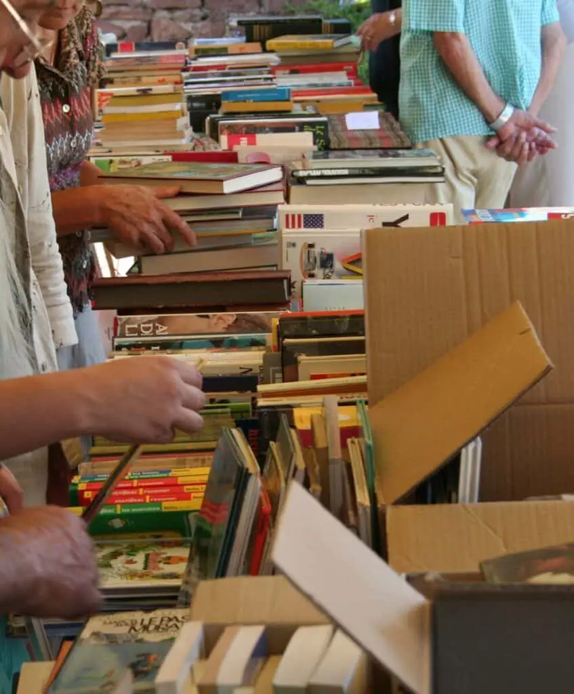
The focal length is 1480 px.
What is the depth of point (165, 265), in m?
2.578
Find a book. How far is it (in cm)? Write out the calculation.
Location: (193, 290)
Opposite edges: (94, 294), (290, 286)
Size in pixels = √((290 − 94)² + (294 − 286)²) = 196 px
Real size ≈ 32.2 cm
Depth = focal length × real size ÷ size in pixels = 1480 × 32.2 ÷ 196 = 243.1 cm
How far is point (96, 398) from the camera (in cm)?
162.8
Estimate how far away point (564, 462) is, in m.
1.844
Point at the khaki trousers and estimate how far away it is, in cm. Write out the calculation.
Location: (469, 175)
Opposite edges: (418, 145), (507, 196)
Size in pixels = √((507 − 418)² + (196 − 145)²) = 103 px
Real size ≈ 22.9 cm
Depth = focal length × real size ÷ size in pixels = 1480 × 22.9 ÷ 103 = 329.0 cm
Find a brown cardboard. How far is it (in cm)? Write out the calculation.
Location: (440, 405)
Opposite edges: (377, 467), (531, 327)
Size in pixels = √((531 − 377)² + (467 − 327)²) = 208 px
Real size ≈ 24.8 cm
Depth = focal length × real size ÷ size in pixels = 1480 × 24.8 ÷ 208 = 176.5 cm
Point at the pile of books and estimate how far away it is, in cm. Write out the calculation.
Location: (213, 214)
Opposite edges: (103, 178), (274, 220)
Size in pixels = √((274 − 103)² + (220 − 178)²) = 176 px
Real size ≈ 30.6 cm
Depth = focal length × real size ÷ size in pixels = 1480 × 30.6 ÷ 176 = 257.3 cm
